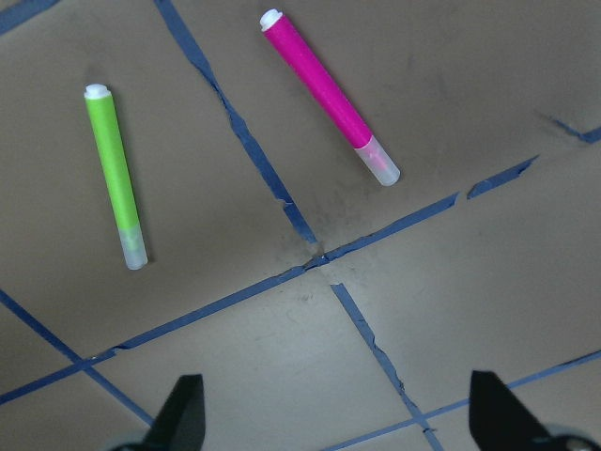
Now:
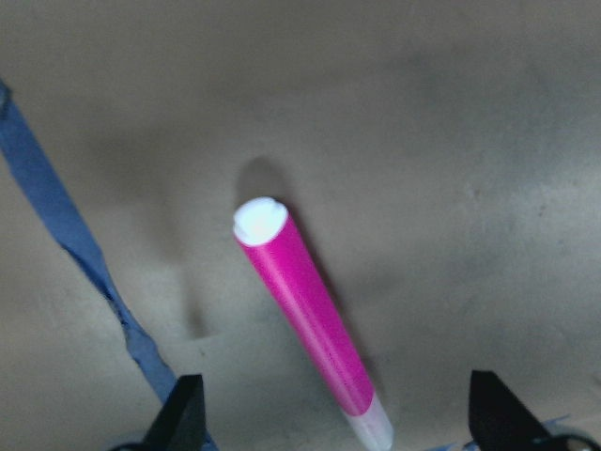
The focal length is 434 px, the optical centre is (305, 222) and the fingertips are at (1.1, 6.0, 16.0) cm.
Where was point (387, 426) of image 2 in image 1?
[389, 162]
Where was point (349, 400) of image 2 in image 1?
[354, 134]
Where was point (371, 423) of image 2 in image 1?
[374, 155]
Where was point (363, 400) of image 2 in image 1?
[365, 137]
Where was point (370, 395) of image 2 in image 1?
[369, 135]
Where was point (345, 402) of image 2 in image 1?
[352, 137]
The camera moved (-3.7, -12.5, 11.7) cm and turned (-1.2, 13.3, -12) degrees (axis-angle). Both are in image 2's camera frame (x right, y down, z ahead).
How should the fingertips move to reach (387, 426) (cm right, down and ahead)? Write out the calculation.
In image 1: (389, 162)
Lens distortion: small
Without the rotation = (389, 162) rotated by (1.2, -13.3, 12) degrees = (299, 162)
Disparity in y = 162 − 426 = -264 px
Pixels from centre = 162 − 222 = -60 px
Depth = (focal length × move down − pixels from centre × move ahead) / disparity = (434 × (-12.5) − (-60) × 11.7) / (-264) = (-5425 − (-702)) / (-264) = -4723 / (-264) = 17.9 cm
Right of the camera = (x − centre x) × depth / focal length = (387 − 305) × 17.9 / 434 = 3.4 cm
Down from the camera = (y − centre y) × depth / focal length = (426 − 222) × 17.9 / 434 = 8.4 cm
From the fingertips = (right, down, depth) − fingertips = (3.4, 8.4, 17.9) − (1.1, 6.0, 16.0) = (2.3, 2.4, 1.9) cm
Between the fingers? no
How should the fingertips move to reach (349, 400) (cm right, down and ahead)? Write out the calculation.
In image 1: (354, 134)
Lens distortion: small
Without the rotation = (354, 134) rotated by (1.2, -13.3, 12) degrees = (272, 126)
Disparity in y = 126 − 400 = -274 px
Pixels from centre = 126 − 222 = -96 px
Depth = (focal length × move down − pixels from centre × move ahead) / disparity = (434 × (-12.5) − (-96) × 11.7) / (-274) = (-5425 − (-1123.2)) / (-274) = -4301.8 / (-274) = 15.7 cm
Right of the camera = (x − centre x) × depth / focal length = (349 − 305) × 15.7 / 434 = 1.6 cm
Down from the camera = (y − centre y) × depth / focal length = (400 − 222) × 15.7 / 434 = 6.4 cm
From the fingertips = (right, down, depth) − fingertips = (1.6, 6.4, 15.7) − (1.1, 6.0, 16.0) = (0.5, 0.4, -0.3) cm
Between the fingers? yes
